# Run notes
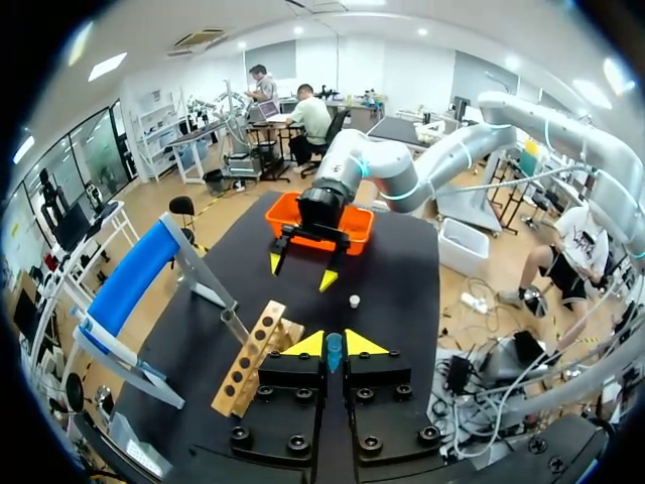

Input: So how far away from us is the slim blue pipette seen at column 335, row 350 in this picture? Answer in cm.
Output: about 10 cm
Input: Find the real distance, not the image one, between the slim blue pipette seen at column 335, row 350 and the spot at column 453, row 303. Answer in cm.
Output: about 154 cm
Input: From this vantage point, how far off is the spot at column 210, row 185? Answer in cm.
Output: about 226 cm
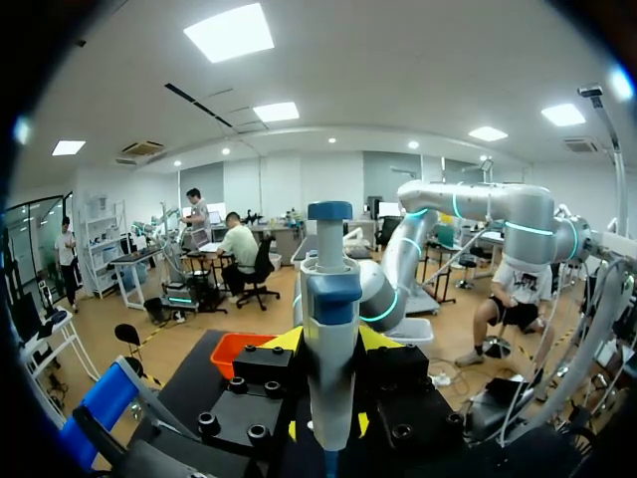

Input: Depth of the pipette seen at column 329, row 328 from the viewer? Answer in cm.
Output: about 8 cm
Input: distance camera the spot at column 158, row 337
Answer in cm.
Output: about 163 cm
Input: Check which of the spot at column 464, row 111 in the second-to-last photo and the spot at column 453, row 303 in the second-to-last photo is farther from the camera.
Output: the spot at column 464, row 111 in the second-to-last photo
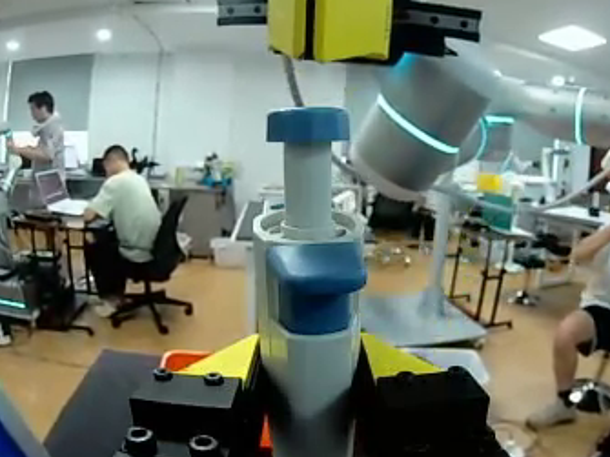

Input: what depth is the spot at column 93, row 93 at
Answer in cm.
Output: about 479 cm
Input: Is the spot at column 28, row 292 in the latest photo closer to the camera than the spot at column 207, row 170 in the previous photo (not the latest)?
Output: yes
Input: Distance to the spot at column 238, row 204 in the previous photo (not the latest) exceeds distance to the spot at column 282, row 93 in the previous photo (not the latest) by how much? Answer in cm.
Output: about 318 cm
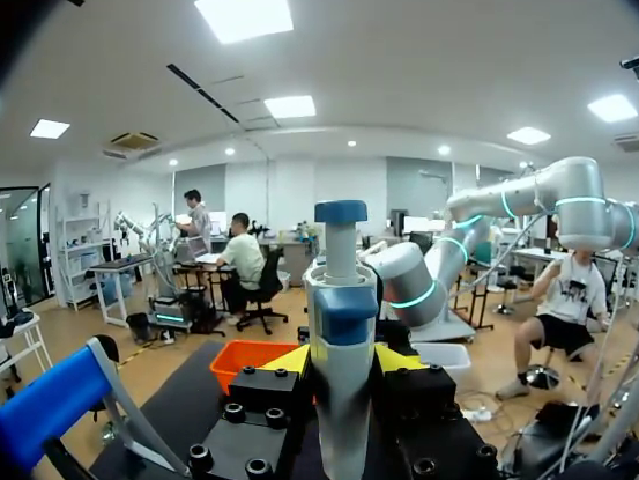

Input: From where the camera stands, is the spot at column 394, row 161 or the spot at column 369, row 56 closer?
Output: the spot at column 369, row 56
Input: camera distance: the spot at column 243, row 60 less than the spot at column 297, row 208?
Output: yes
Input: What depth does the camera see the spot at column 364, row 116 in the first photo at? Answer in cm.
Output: about 318 cm
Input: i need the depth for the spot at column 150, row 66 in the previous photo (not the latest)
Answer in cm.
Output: about 481 cm
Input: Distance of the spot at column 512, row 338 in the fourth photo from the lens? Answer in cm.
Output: about 180 cm
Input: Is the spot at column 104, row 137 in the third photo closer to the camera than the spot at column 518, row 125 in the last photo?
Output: no
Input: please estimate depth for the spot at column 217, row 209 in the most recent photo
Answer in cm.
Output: about 555 cm
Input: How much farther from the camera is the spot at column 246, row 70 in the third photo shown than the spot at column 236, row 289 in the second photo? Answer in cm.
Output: 240 cm
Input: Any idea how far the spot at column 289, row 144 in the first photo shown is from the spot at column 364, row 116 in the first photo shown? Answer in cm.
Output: about 166 cm
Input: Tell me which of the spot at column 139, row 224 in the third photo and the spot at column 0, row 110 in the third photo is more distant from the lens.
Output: the spot at column 0, row 110 in the third photo
